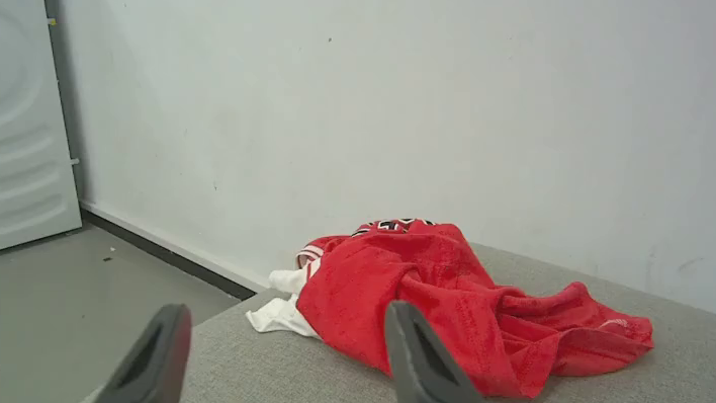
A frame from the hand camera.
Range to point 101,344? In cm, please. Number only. 99.1
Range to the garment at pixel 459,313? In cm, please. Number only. 32.4
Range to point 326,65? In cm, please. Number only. 86.8
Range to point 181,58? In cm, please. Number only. 108.9
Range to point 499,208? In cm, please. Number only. 75.2
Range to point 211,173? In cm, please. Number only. 113.3
